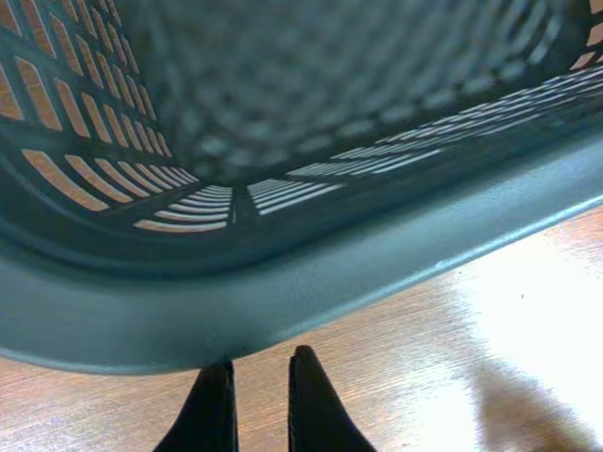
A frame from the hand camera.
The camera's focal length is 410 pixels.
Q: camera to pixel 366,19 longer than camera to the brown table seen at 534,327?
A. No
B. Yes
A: A.
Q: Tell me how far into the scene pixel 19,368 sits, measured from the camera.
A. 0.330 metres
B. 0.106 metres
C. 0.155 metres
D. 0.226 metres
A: A.
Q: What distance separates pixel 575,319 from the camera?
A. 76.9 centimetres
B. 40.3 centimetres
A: B.
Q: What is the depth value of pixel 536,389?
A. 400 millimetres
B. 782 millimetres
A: A.
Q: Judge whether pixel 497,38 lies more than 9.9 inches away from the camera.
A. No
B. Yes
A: B.
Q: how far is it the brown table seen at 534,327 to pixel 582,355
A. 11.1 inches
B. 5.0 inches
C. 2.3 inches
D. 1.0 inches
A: C.
